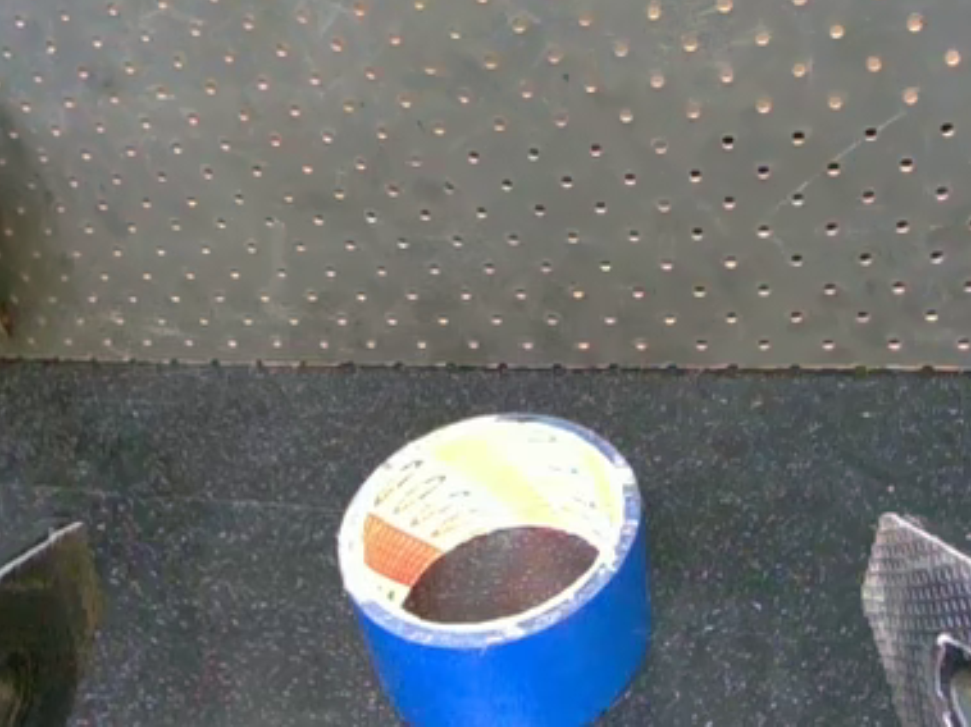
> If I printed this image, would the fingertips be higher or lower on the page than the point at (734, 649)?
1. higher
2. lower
1. higher
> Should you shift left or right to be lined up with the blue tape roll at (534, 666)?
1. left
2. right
2. right
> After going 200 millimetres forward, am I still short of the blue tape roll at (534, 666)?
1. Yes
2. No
2. No
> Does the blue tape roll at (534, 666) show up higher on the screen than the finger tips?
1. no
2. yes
1. no
